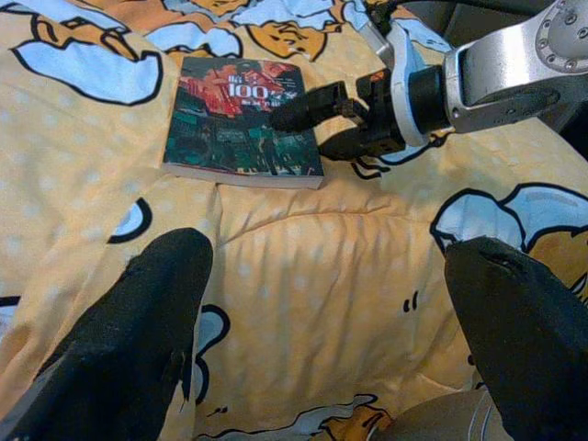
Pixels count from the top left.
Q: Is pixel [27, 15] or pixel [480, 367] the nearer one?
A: When pixel [27, 15] and pixel [480, 367] are compared by distance to the camera, the closer is pixel [480, 367].
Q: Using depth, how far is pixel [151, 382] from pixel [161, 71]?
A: Pixel [151, 382] and pixel [161, 71] are 40 cm apart.
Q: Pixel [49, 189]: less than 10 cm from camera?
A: No.
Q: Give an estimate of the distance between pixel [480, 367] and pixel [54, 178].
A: Straight-line distance, pixel [480, 367] to pixel [54, 178]: 30 cm.
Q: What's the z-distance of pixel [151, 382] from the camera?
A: From where the picture was taken, pixel [151, 382] is about 7 cm away.
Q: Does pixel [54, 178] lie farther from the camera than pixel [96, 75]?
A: No.
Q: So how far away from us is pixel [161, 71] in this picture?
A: The distance from the camera to pixel [161, 71] comes out to 40 cm.
